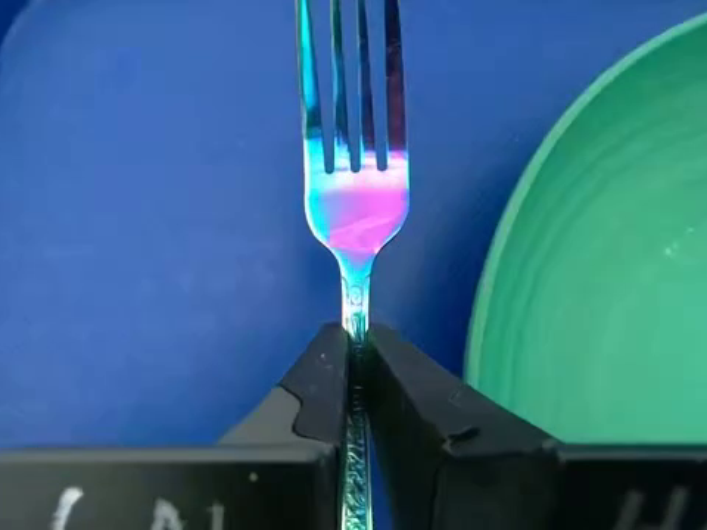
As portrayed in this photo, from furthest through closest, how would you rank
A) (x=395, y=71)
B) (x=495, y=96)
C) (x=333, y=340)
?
(x=495, y=96)
(x=395, y=71)
(x=333, y=340)

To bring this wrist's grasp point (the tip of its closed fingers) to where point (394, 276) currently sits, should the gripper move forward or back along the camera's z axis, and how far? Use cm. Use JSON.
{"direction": "forward", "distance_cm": 3.9}

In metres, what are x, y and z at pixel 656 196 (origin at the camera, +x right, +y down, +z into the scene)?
(0.094, -0.021, 0.158)

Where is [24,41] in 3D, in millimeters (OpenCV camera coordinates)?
(-106, -72, 144)

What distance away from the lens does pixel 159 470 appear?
0.03 metres

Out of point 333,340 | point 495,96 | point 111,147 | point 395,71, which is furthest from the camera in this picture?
point 495,96

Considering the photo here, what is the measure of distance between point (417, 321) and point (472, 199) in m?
0.04

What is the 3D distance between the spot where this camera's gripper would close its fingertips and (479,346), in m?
0.03

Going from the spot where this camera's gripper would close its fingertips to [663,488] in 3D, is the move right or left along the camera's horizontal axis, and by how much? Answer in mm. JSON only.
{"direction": "right", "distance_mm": 23}

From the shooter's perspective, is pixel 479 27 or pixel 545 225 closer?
pixel 545 225

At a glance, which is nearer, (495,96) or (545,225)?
(545,225)

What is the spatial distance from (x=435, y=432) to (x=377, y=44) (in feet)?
0.33

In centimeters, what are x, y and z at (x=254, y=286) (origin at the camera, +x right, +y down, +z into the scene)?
(-3.0, 0.6, 14.2)

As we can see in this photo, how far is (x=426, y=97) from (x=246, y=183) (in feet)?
0.22

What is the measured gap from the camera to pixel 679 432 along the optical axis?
149 mm

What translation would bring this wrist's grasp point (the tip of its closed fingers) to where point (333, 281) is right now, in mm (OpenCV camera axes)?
(-6, -15, 36)

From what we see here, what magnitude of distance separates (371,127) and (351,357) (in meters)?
0.06

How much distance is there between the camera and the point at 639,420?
0.483 feet

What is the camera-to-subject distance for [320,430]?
0.199ft

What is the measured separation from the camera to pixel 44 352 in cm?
12.9

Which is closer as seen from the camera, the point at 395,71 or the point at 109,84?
the point at 395,71

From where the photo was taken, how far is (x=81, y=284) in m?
0.13

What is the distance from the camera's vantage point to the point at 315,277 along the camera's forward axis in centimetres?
14.6

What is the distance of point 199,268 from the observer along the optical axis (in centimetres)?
14.1

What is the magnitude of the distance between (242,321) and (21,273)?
6.7 cm

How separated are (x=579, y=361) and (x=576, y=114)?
2.75 inches

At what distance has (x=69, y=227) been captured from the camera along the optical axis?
5.37 inches
